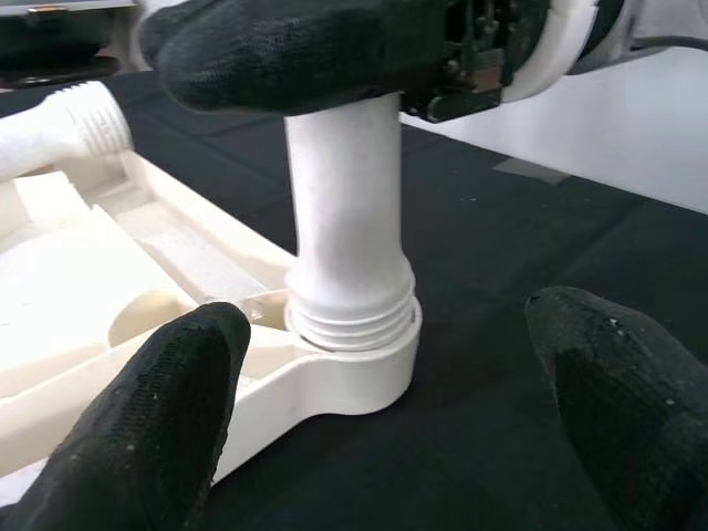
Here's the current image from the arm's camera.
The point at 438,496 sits 158 mm from the camera.
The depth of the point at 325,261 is 159 mm.
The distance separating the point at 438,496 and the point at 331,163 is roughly 120 mm.
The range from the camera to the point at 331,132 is 132 mm.
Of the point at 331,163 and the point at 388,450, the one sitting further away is the point at 388,450.
